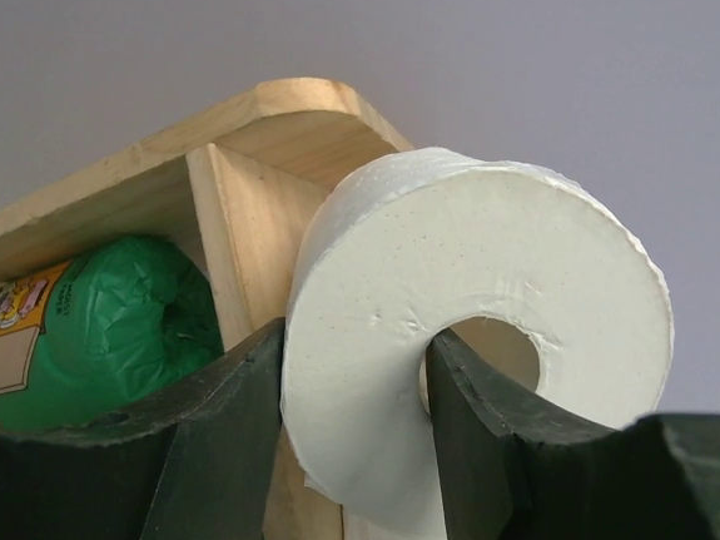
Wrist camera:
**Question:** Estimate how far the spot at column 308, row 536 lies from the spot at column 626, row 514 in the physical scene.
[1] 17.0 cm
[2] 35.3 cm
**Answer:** [1] 17.0 cm

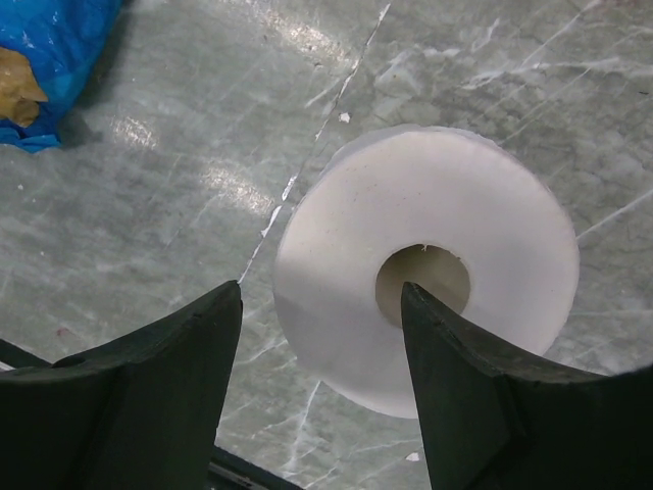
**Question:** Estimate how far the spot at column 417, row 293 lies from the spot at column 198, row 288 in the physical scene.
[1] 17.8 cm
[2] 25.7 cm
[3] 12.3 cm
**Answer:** [1] 17.8 cm

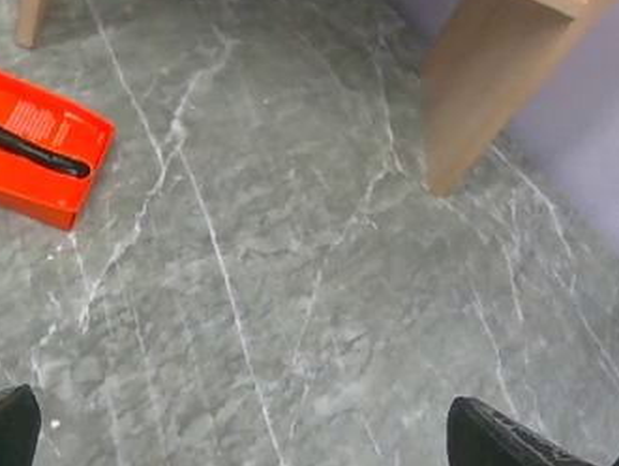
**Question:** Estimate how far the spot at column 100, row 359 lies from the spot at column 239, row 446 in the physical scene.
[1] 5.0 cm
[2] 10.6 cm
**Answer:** [2] 10.6 cm

